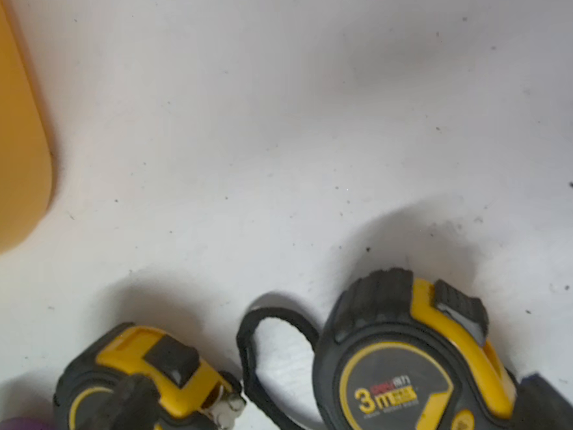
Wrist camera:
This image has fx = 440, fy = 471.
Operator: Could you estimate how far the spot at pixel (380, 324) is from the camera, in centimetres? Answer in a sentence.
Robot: The camera sees the spot at pixel (380, 324) at a depth of 14.3 centimetres.
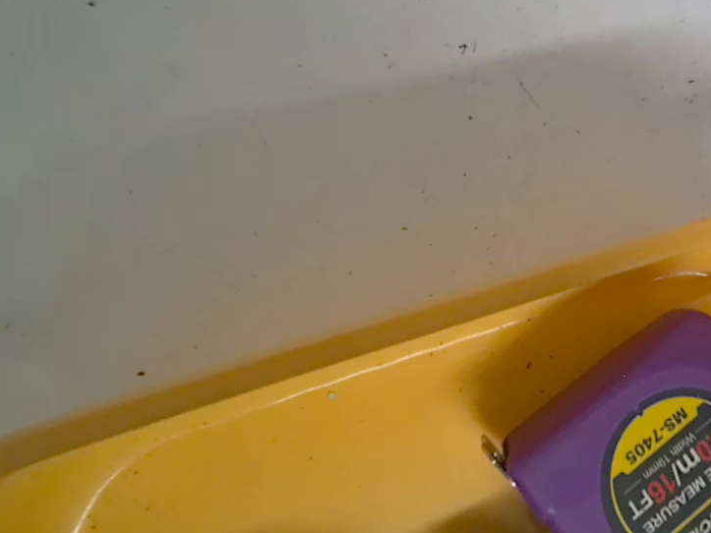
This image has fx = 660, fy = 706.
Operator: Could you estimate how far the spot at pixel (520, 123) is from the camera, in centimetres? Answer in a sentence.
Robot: The camera sees the spot at pixel (520, 123) at a depth of 19.7 centimetres.
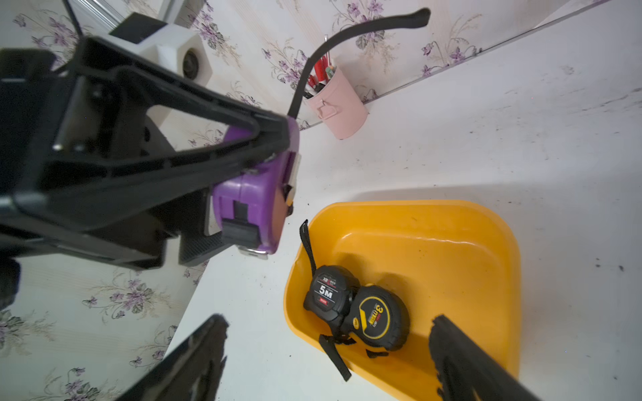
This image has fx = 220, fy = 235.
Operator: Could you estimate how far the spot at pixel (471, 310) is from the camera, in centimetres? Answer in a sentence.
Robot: The camera sees the spot at pixel (471, 310) at a depth of 22.1 centimetres.
